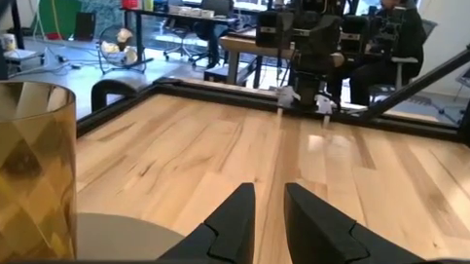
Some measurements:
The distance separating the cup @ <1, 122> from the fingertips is 6.1 in.
